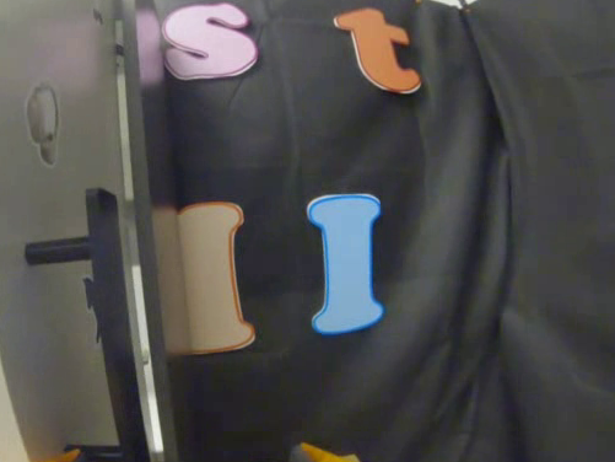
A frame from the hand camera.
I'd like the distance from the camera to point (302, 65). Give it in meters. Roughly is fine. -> 0.74 m.
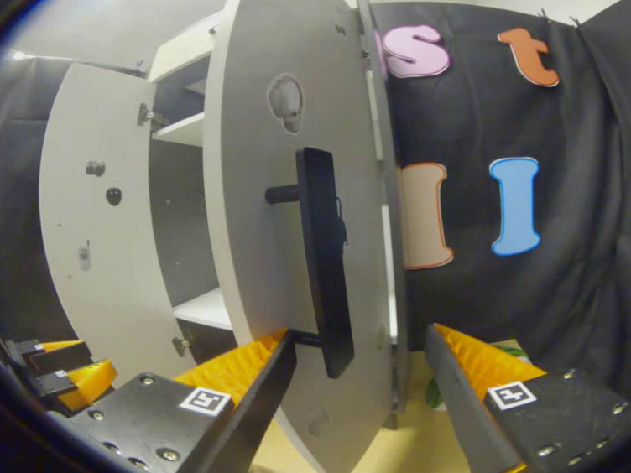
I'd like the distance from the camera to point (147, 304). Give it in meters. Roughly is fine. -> 0.47 m.
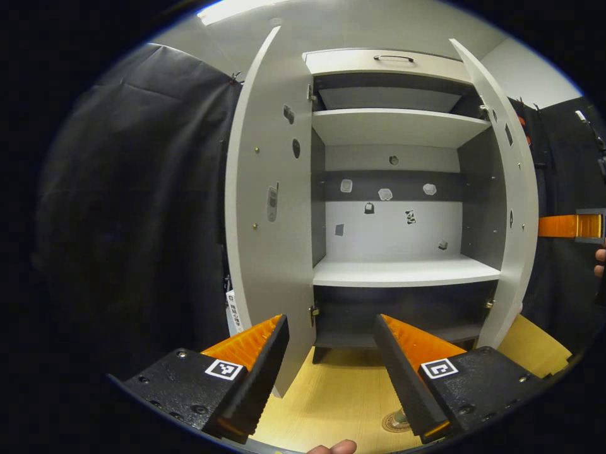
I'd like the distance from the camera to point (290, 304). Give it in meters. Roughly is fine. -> 0.31 m.
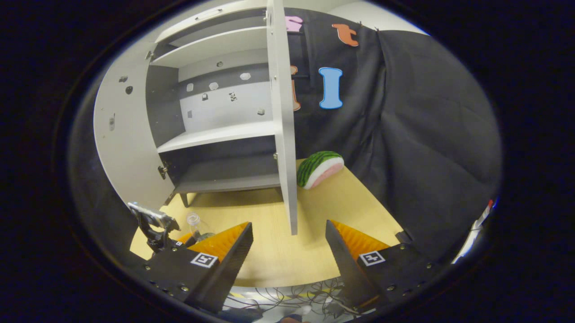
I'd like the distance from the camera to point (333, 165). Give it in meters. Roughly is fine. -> 0.60 m.
